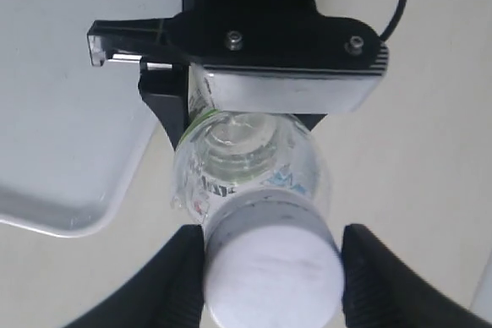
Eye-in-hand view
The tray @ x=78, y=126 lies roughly 23.4 cm from the fingertips.
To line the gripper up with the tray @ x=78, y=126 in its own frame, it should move 13.7 cm to the left and 2.3 cm down.
